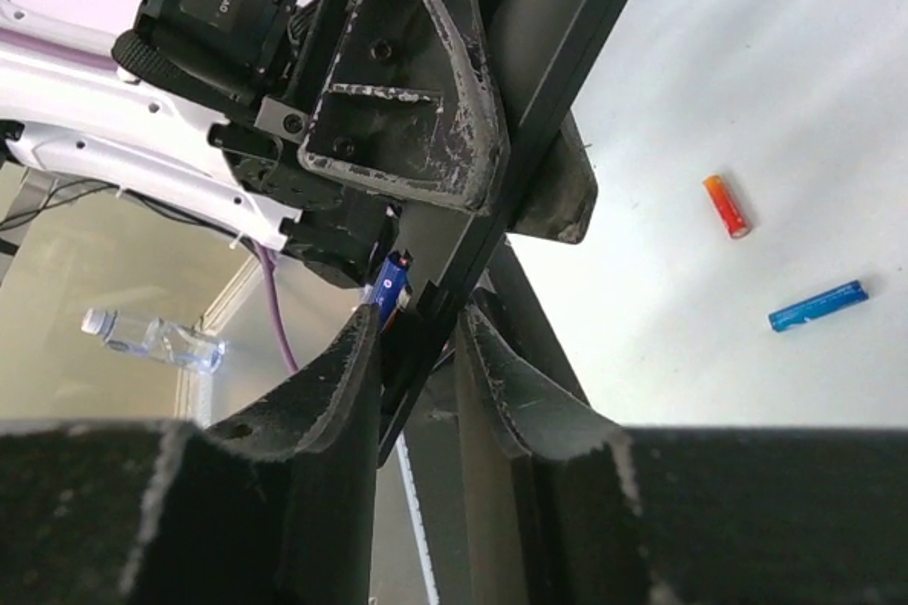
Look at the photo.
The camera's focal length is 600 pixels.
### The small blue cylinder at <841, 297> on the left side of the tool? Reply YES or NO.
NO.

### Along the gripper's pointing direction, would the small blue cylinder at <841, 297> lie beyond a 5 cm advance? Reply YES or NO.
YES.

